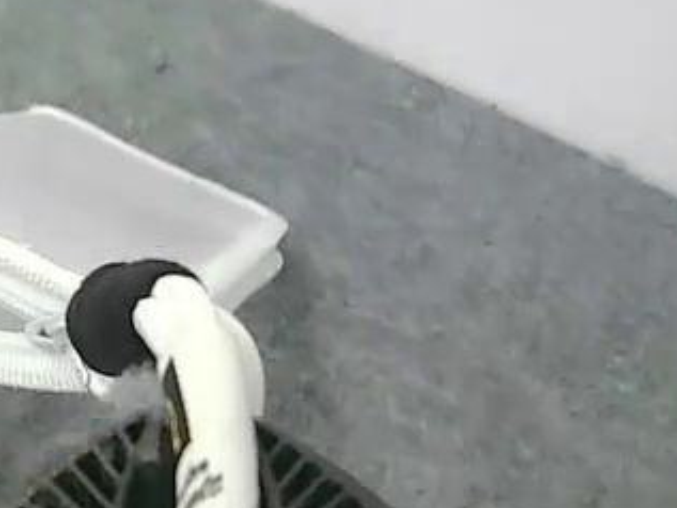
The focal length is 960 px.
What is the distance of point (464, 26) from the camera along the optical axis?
1.699ft

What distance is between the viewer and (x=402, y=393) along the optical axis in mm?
364

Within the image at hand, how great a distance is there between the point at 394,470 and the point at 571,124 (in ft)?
0.846

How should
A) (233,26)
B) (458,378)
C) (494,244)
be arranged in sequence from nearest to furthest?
(458,378) < (494,244) < (233,26)

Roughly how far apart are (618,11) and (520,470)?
0.246 m

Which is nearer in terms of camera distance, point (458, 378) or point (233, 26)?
point (458, 378)

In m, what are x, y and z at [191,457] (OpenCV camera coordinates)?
(-0.018, 0.025, 0.117)

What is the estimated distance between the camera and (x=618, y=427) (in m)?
0.377

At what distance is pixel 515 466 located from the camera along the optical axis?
1.160ft

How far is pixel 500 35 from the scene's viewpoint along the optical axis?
513 millimetres

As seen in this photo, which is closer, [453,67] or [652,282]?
[652,282]

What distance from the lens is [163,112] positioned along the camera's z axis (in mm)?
440

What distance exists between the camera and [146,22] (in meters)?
0.482

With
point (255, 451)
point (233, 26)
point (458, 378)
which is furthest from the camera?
point (233, 26)

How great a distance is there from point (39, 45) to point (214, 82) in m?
0.085

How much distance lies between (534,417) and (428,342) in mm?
49

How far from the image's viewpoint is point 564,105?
0.520 metres

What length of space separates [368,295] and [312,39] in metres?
0.174

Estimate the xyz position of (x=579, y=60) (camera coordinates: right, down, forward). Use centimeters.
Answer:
(12.3, -9.9, 50.3)

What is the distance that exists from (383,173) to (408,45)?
0.400ft

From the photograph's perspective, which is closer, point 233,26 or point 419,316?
point 419,316

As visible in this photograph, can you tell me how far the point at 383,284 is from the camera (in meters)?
0.399

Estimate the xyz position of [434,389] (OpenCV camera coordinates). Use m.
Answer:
(0.036, 0.051, 0.368)
